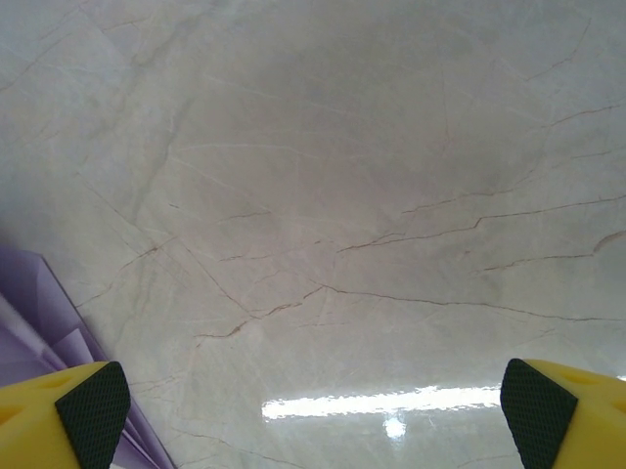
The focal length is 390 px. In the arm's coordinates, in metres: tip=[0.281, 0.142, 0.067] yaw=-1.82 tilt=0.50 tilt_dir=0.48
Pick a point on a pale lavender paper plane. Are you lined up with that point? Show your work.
Pale lavender paper plane: at (46, 339)
Going straight down, the gripper lands at: (365, 314)
Error right in the picture ≈ -0.182 m
Error up in the picture ≈ -0.033 m
Picture right, in the arm's axes = (cos(yaw), sin(yaw)) = (cos(-1.82), sin(-1.82)) = (-0.247, -0.969)
Picture up, in the arm's axes = (-sin(yaw), cos(yaw)) = (0.969, -0.247)
Move = error right · picture right + error up · picture up = -0.182 · (-0.247, -0.969) + (-0.033) · (0.969, -0.247) = (0.013, 0.185) m
Goal = tip + move = (0.281, 0.142) + (0.013, 0.185) = (0.294, 0.327) m
Distance to move = √(0.013² + 0.185²) = 0.185 m
Lined up (within 0.02 m)? 0.185 ≥ 0.02, so no
